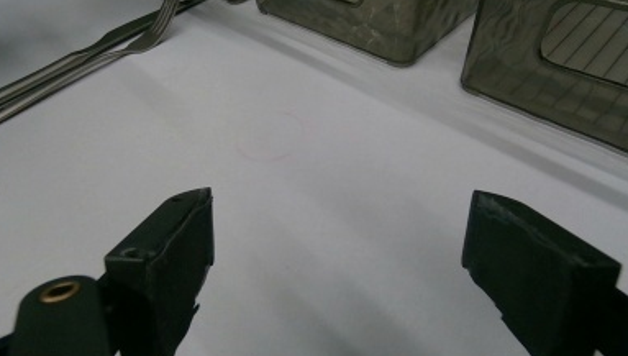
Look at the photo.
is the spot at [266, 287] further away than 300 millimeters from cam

no

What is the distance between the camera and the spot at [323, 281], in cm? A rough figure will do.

about 14 centimeters

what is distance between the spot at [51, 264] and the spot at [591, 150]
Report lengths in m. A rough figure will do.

about 0.26 meters

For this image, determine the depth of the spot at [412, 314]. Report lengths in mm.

about 133 millimeters

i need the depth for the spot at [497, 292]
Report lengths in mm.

about 83 millimeters

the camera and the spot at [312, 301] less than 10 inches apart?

yes

